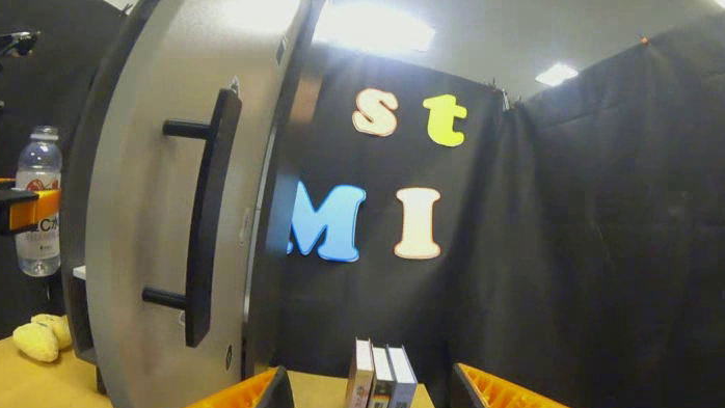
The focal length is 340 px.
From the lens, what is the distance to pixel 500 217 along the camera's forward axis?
3.685 feet

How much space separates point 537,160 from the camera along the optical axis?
3.493 ft

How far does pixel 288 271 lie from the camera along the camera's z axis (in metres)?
1.016

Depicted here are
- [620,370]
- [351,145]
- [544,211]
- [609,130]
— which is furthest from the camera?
[351,145]

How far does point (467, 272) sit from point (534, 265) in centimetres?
25.5

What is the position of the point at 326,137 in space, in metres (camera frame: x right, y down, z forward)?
(-0.132, -0.278, 1.195)

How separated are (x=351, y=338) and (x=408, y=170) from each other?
2.310 feet

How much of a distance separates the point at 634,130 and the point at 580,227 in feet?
1.160

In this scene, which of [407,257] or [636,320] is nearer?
[636,320]

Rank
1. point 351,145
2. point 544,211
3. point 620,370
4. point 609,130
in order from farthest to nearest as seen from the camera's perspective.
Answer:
point 351,145 > point 544,211 > point 609,130 > point 620,370

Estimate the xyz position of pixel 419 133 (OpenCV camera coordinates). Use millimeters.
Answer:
(222, -319, 1276)

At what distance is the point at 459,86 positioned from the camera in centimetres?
138.5

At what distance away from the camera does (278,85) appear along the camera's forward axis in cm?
41.2

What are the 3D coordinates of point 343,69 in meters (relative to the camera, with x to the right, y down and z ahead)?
(-0.084, -0.658, 1.317)

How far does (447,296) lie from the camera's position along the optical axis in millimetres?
1100

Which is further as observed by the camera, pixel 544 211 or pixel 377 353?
pixel 544 211

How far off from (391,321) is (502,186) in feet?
2.273

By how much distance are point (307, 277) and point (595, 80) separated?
120.8cm

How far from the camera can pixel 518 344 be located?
0.845 m

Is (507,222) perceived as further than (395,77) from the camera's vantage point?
No

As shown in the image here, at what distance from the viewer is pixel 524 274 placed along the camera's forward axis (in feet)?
3.090

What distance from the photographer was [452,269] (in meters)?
1.129

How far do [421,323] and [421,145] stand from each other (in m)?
0.750
